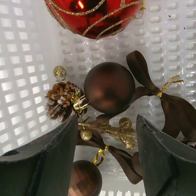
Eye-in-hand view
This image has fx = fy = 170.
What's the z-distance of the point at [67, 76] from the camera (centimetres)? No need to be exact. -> 20 cm.
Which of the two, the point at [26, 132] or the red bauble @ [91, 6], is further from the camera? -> The point at [26, 132].
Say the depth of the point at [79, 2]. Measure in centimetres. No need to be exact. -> 12 cm.
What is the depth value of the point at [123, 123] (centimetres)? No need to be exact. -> 19 cm.
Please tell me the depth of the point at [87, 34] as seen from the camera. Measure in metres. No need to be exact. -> 0.14 m.
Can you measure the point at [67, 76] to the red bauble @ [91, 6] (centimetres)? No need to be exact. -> 10 cm.
